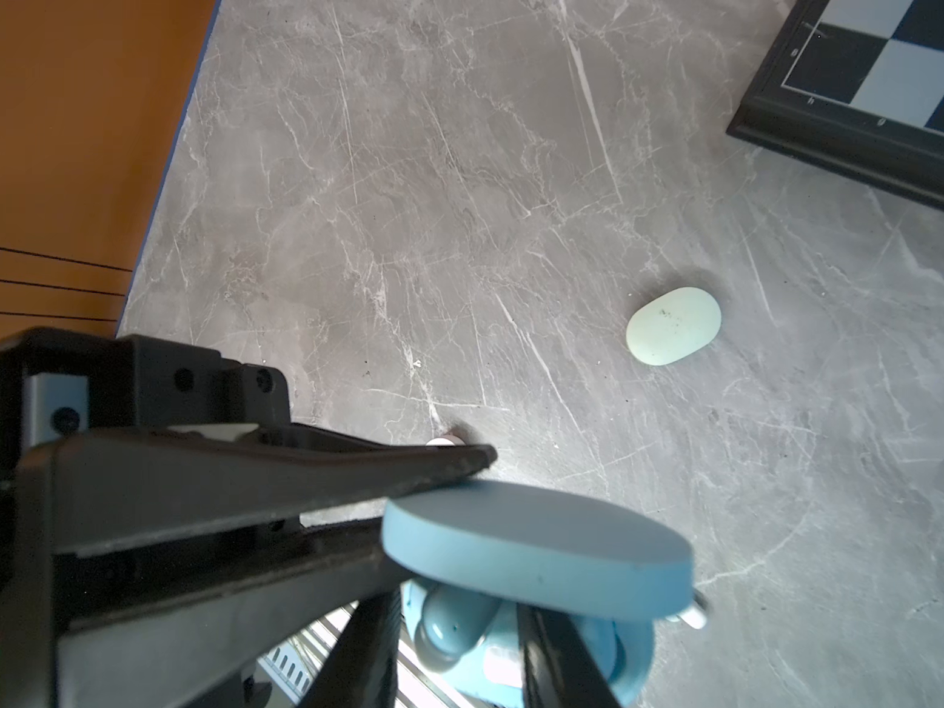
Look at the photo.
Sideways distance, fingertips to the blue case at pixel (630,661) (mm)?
39 mm right

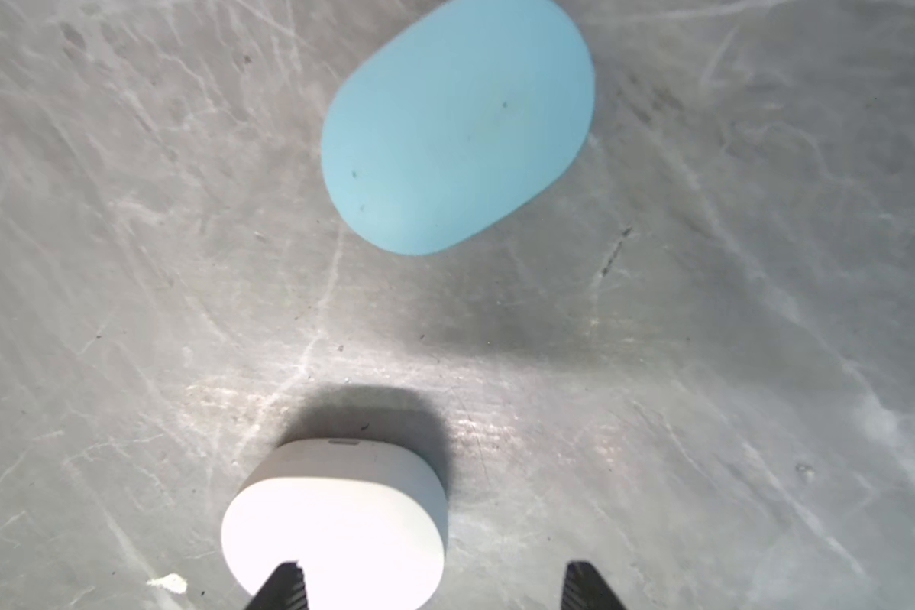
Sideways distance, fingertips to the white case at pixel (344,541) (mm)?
22 mm left

